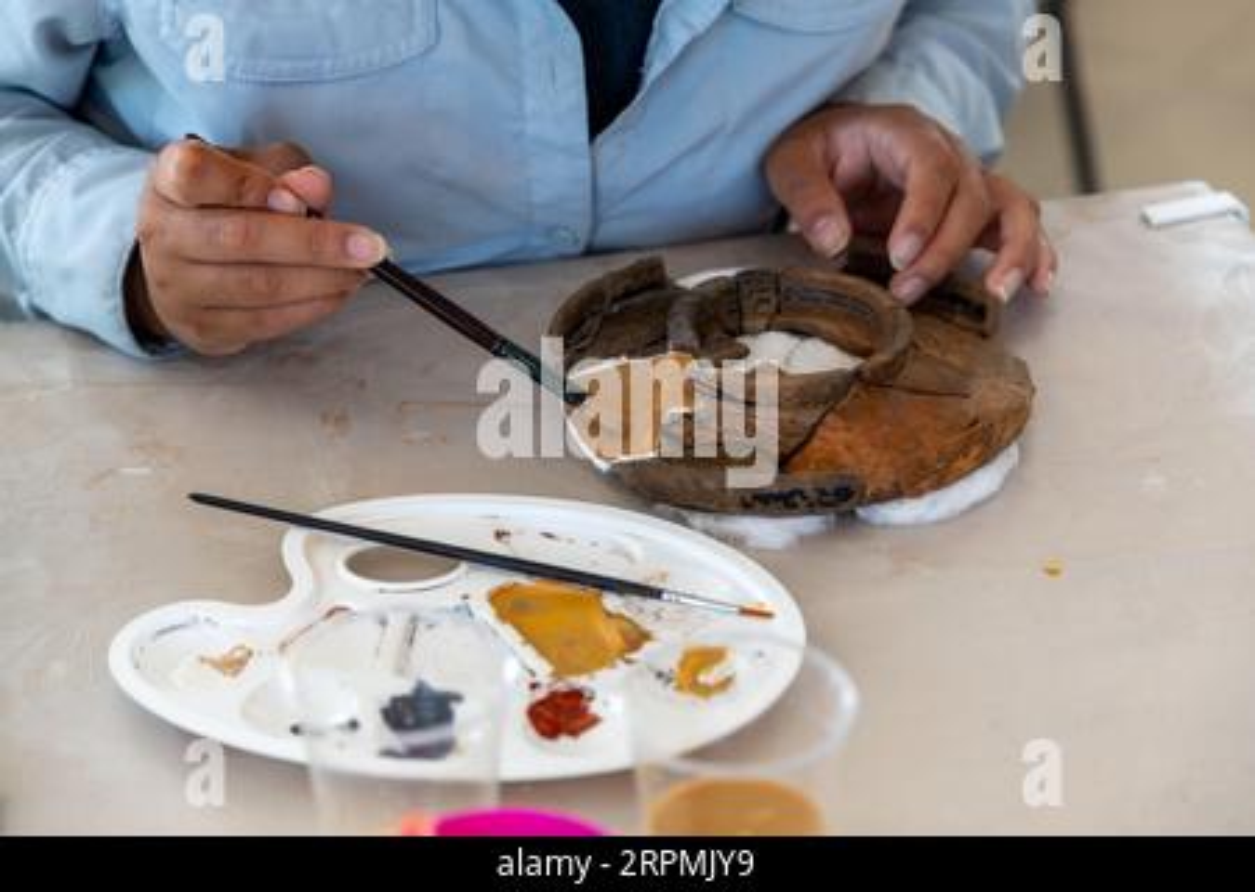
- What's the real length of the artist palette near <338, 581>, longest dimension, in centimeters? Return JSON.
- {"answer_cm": 21.8}
